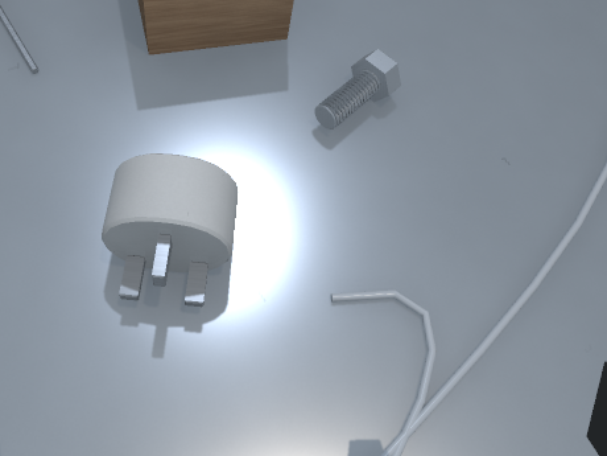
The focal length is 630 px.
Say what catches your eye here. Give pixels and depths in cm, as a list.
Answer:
- charger (168, 218): 19.3 cm
- bolt (363, 86): 26.3 cm

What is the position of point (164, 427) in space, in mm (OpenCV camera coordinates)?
(-45, 64, 203)

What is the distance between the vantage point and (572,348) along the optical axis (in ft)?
0.78

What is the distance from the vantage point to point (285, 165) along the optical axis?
25.6 cm

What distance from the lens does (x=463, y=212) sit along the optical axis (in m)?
0.26

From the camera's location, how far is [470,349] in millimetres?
231

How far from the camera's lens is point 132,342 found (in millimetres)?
214

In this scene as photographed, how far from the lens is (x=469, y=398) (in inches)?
8.77

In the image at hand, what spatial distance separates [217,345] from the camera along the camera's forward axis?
0.715 feet

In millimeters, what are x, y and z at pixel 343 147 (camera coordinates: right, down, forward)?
(17, -34, 265)

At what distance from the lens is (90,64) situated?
0.874 feet

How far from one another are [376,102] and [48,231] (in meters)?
0.15
